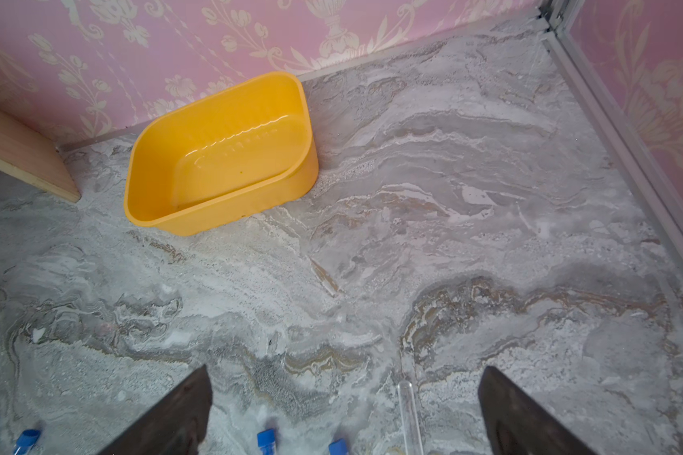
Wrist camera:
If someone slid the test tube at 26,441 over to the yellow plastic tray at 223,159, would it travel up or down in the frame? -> up
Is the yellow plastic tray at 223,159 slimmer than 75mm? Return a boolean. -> false
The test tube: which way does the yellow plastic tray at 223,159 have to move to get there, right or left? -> left
